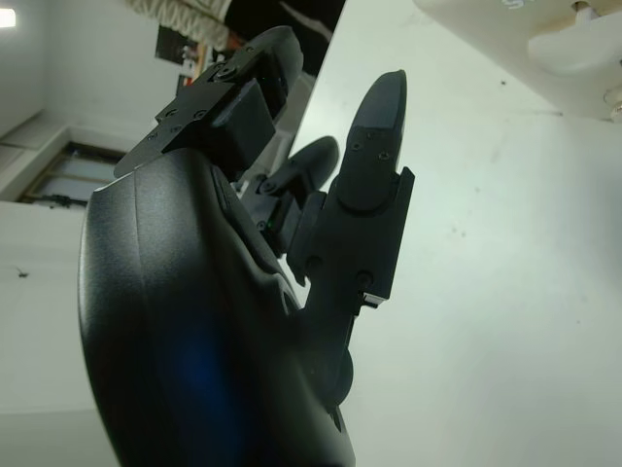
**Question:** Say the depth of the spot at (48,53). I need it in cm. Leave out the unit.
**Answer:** 273.3

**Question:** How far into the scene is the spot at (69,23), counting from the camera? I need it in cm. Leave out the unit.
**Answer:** 262.0

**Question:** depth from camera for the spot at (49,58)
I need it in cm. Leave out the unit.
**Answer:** 275.9

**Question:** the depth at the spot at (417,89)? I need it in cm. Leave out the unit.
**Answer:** 28.6

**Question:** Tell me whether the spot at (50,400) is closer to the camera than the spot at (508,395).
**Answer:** no

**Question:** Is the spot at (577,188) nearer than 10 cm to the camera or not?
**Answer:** no

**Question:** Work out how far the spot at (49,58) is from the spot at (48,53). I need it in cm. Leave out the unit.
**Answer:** 5.2

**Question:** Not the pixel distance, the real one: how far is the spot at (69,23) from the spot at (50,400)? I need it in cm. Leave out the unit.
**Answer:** 322.5

